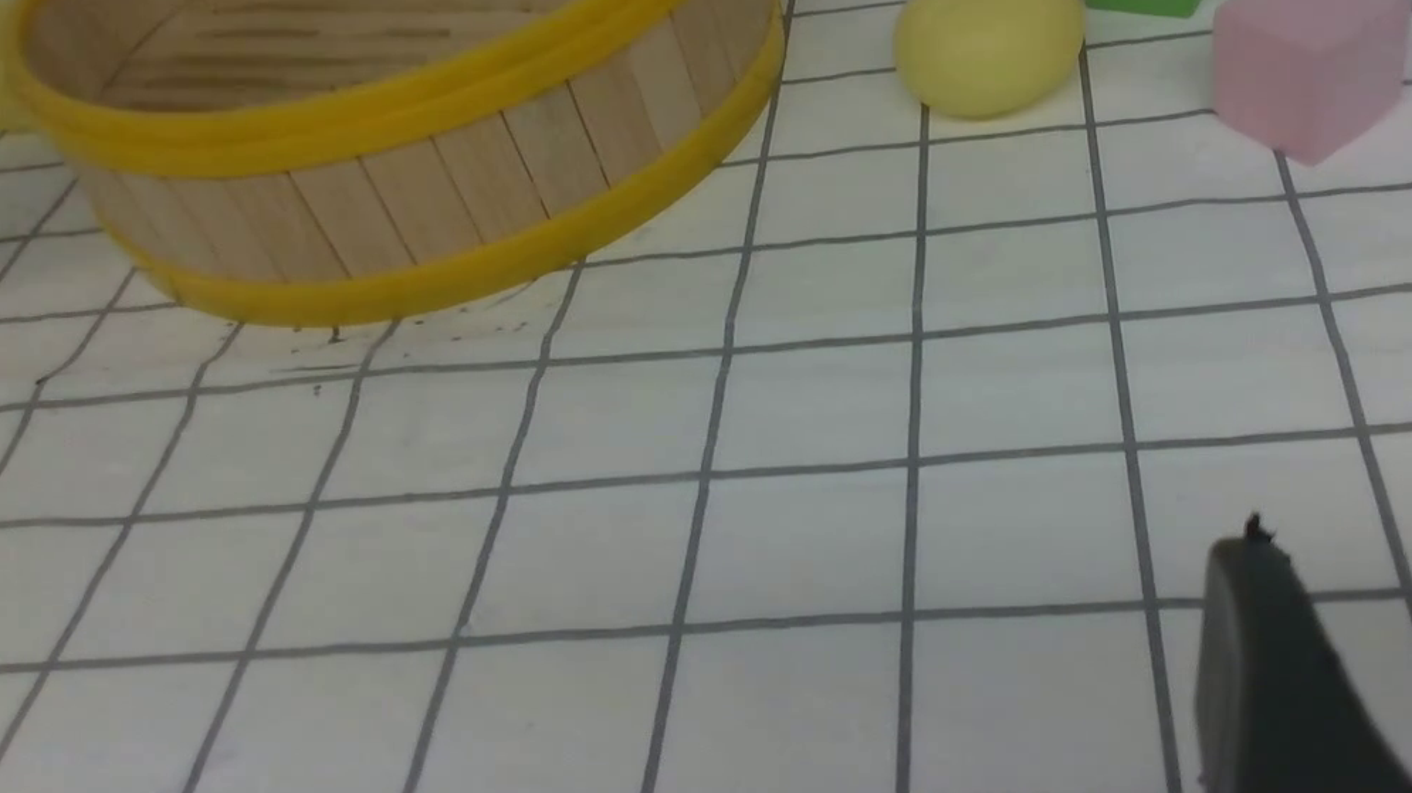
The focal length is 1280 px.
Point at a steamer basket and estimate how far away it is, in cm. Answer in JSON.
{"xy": [376, 202], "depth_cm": 32.4}
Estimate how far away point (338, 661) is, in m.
0.284
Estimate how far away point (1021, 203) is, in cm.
34.8
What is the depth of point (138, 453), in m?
0.350
